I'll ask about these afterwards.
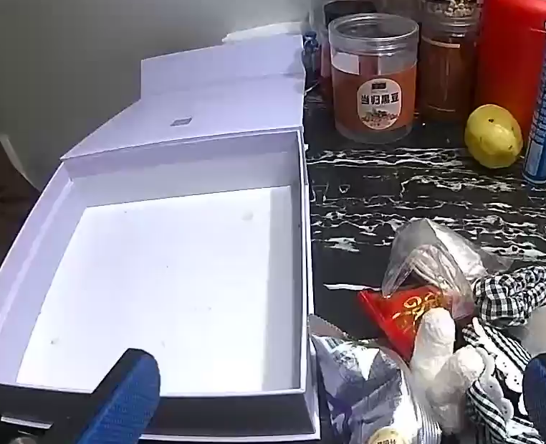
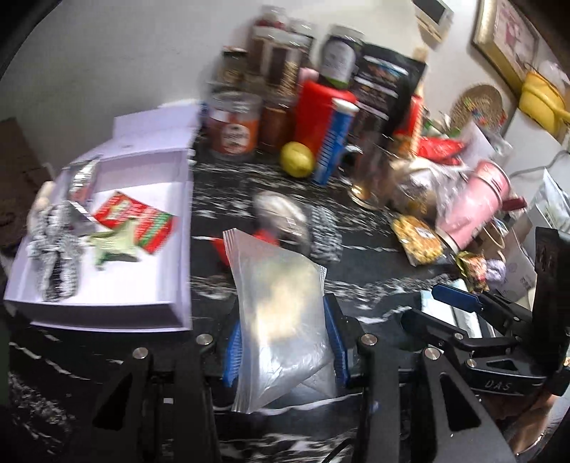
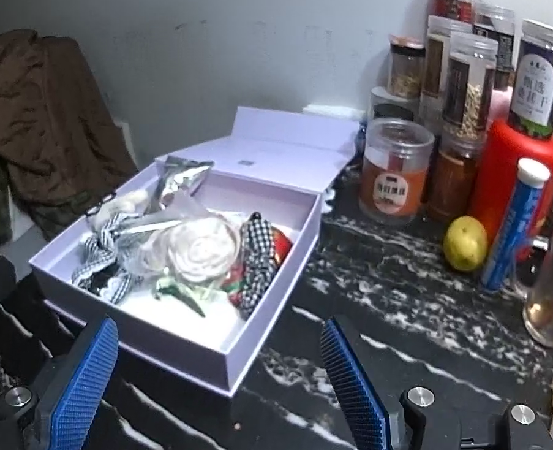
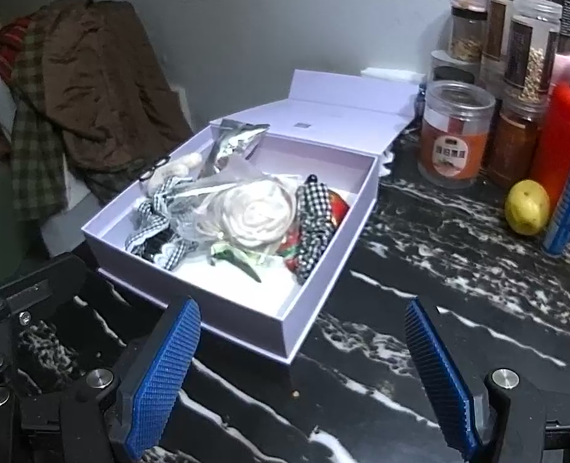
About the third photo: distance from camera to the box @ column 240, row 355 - 0.274 metres
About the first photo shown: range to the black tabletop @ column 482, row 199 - 0.339 metres
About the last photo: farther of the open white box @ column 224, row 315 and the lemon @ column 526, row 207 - the lemon
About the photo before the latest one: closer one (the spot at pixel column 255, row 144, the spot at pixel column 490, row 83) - the spot at pixel column 490, row 83
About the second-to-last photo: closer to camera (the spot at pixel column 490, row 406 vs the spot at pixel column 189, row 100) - the spot at pixel column 490, row 406
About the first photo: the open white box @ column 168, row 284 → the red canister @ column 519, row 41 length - 0.351 metres
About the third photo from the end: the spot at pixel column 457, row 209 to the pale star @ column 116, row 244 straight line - 0.476 metres
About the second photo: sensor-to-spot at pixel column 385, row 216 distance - 0.343 metres
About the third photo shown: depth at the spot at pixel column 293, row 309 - 0.353 metres
